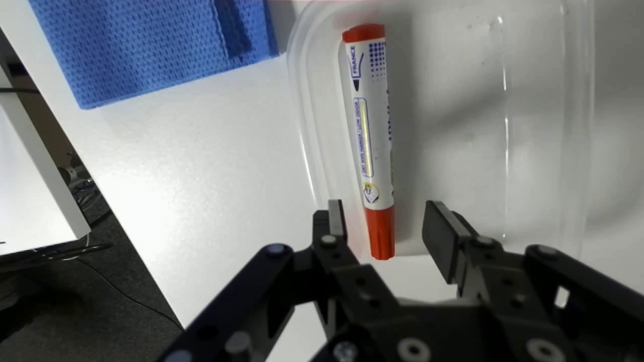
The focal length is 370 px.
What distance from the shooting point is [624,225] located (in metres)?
0.216

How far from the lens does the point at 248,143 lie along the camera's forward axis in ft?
0.761

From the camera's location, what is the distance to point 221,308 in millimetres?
93

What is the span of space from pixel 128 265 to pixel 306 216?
4.641 ft

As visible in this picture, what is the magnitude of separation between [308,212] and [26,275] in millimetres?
1834

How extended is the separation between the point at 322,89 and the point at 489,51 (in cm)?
9.0

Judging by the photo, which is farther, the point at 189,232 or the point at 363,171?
the point at 189,232

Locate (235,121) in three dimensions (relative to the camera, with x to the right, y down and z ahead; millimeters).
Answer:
(-55, -38, 228)

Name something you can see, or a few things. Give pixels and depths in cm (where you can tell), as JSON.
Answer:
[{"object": "marker", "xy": [369, 126], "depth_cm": 19.4}, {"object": "clear plastic bowl", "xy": [462, 166]}]

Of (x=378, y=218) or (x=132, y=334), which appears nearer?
(x=378, y=218)

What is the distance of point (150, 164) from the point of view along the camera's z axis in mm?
249

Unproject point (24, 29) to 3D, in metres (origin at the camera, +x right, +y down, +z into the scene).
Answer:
(-0.183, -0.094, 0.226)

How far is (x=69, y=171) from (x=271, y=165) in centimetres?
41.3

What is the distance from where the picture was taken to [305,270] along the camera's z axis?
11.8 centimetres

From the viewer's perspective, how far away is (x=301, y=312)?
28.1 cm

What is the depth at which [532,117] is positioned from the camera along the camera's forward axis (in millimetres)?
201

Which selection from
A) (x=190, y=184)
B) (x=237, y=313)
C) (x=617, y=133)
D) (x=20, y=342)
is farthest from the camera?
(x=20, y=342)

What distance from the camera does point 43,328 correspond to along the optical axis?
167.3cm
